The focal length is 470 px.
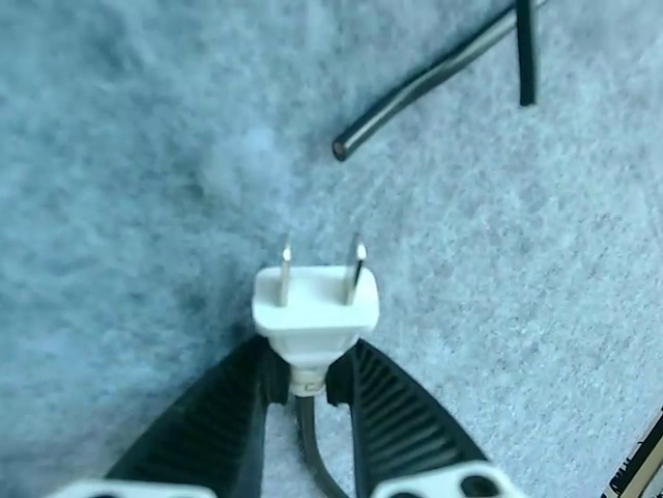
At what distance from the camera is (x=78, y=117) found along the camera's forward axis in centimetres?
10.2

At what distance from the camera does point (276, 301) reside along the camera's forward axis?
9.9 cm

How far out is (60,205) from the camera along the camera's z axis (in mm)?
107

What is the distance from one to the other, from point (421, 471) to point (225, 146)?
86 mm

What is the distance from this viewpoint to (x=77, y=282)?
11.6cm

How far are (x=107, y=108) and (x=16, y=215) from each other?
31 mm

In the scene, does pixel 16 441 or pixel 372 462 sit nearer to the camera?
pixel 372 462

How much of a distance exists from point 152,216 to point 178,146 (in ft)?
0.061

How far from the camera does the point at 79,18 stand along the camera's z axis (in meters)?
0.094

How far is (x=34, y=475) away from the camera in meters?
0.134

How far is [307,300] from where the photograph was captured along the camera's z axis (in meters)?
0.098

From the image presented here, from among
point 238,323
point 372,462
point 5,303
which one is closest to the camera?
point 372,462

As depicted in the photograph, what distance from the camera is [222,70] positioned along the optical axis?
0.110m

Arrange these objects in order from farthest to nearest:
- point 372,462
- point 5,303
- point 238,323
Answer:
point 238,323, point 5,303, point 372,462

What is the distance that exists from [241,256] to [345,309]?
46mm

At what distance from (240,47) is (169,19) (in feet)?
0.053

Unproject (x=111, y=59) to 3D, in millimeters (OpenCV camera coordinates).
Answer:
(-49, -40, 99)

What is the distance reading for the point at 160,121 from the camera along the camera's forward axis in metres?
0.109

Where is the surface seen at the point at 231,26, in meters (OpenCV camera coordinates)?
(-0.025, -0.051, 0.106)

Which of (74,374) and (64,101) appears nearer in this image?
(64,101)

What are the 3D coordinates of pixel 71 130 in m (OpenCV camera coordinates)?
(-0.059, -0.026, 0.102)

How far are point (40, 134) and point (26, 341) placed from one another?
52 millimetres
